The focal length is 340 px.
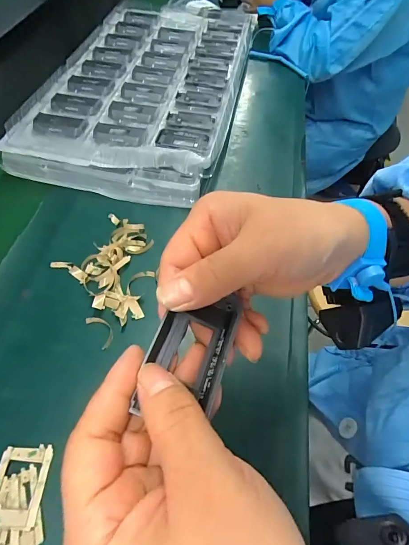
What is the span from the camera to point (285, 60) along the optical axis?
0.69 meters

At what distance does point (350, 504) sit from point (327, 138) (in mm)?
839

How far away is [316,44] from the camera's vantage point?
2.108 feet

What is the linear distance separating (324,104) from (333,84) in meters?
0.07

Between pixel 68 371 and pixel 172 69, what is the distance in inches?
20.94

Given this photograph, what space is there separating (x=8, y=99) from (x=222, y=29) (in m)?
0.55

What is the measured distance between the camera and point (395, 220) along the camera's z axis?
0.22 meters

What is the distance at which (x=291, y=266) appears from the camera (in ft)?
0.56

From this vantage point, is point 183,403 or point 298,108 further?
point 298,108

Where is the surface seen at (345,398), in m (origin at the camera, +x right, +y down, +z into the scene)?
(0.149, 0.132, 0.375)

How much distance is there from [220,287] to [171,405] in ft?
0.19

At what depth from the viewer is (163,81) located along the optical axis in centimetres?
56.7

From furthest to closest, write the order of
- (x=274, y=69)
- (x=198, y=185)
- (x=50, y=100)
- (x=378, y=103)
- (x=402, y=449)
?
1. (x=378, y=103)
2. (x=274, y=69)
3. (x=50, y=100)
4. (x=198, y=185)
5. (x=402, y=449)

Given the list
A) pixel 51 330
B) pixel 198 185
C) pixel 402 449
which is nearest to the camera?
pixel 402 449

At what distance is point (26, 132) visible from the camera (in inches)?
18.64

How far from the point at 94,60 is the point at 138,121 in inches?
8.40

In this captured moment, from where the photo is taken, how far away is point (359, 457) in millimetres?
322

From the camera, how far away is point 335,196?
1.52 m

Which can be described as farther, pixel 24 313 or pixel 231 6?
pixel 231 6

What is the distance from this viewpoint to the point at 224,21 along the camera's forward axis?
71.2 cm

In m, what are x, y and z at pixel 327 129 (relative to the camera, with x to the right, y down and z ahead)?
(0.329, -0.382, 0.885)

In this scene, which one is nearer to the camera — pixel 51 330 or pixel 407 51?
pixel 51 330

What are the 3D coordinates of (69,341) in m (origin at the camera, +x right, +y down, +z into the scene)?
(-0.140, 0.070, 0.356)
